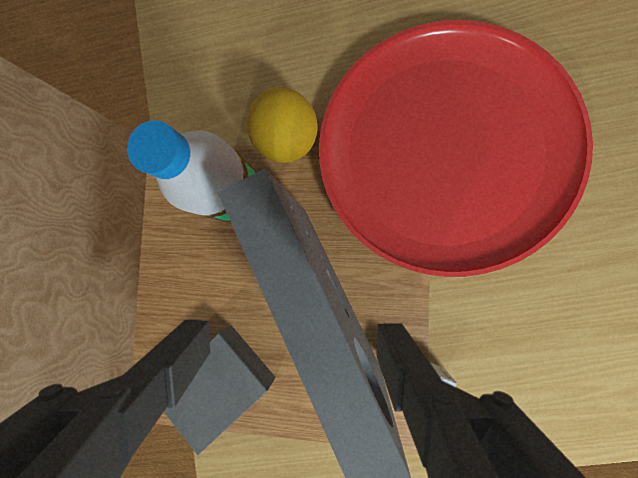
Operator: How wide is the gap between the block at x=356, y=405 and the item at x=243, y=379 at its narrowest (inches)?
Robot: around 3in
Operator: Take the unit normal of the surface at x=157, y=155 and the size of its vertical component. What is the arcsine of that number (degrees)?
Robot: around 90 degrees
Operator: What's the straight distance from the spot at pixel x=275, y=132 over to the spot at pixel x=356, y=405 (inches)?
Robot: around 8in
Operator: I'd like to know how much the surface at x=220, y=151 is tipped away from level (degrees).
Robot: around 61 degrees
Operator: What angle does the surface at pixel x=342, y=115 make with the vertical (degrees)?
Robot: around 66 degrees
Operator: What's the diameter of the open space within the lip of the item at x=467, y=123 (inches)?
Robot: around 9in
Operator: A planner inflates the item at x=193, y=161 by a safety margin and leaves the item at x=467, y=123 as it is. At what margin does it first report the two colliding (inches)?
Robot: around 2in
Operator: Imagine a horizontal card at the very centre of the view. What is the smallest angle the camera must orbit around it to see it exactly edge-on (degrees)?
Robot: around 83 degrees
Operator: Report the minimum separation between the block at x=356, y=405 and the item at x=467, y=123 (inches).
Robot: around 1in
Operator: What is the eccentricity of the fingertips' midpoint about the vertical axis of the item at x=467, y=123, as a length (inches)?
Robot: around 7in
